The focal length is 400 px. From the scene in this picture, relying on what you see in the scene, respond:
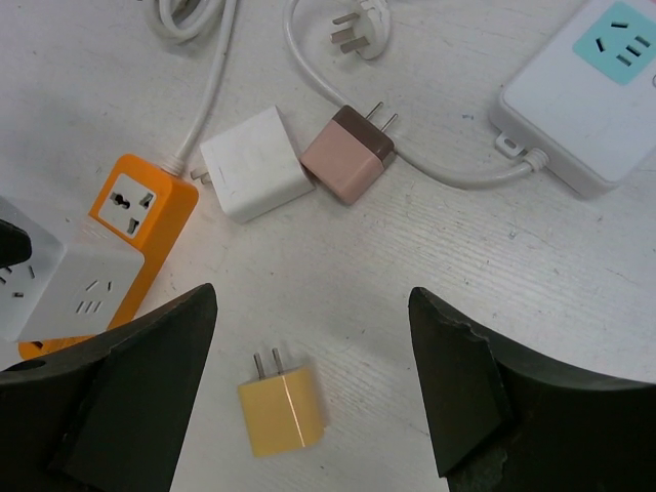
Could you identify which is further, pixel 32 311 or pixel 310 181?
pixel 310 181

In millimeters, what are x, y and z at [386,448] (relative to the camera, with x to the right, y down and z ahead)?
(35, 118, 241)

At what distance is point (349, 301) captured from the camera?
0.834 feet

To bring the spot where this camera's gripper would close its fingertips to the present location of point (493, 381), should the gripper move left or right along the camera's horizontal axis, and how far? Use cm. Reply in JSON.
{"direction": "right", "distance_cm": 3.7}

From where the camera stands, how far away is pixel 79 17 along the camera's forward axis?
0.325m

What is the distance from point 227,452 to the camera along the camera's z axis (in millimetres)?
263

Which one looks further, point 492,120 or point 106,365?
point 492,120

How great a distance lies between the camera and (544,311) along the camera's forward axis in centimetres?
22.8

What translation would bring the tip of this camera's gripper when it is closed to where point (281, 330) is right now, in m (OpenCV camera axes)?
(-0.024, 0.035, 0.113)

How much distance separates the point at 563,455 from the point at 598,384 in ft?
0.040

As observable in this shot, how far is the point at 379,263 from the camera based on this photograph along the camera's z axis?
9.93 inches

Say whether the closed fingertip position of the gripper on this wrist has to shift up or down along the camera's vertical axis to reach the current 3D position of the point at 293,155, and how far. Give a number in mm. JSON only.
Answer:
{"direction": "up", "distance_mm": 74}

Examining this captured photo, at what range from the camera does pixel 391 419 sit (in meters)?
0.242

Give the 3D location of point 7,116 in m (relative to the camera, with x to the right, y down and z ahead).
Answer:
(-0.269, -0.114, 0.333)

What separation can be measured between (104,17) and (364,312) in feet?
1.020

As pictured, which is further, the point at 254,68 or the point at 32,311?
the point at 254,68

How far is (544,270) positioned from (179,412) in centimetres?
20.7

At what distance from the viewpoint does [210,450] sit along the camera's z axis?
0.872 feet

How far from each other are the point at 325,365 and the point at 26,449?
20.3 cm

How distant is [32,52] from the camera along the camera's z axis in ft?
1.091

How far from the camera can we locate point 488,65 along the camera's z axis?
0.248m

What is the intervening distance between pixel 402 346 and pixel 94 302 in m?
0.183

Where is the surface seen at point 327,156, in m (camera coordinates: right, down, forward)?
(-0.001, -0.057, 0.238)

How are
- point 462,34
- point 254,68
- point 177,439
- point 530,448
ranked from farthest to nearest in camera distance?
point 254,68 → point 462,34 → point 177,439 → point 530,448

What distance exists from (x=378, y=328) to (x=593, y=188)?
142mm

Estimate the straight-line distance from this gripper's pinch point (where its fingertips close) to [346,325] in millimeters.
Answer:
109

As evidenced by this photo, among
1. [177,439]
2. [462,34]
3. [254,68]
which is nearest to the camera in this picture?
[177,439]
